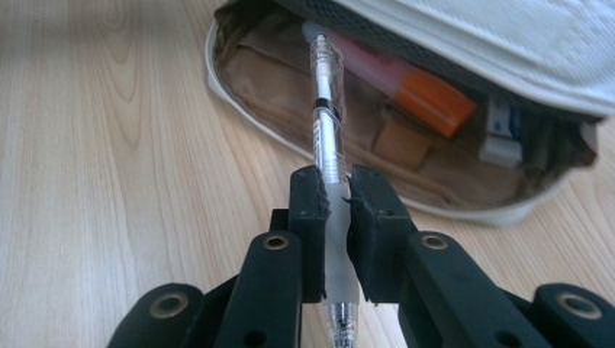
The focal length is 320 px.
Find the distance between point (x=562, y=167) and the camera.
About 16 centimetres.
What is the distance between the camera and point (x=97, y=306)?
The camera is 15 centimetres from point (x=97, y=306).
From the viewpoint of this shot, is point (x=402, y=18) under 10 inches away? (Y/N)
Y
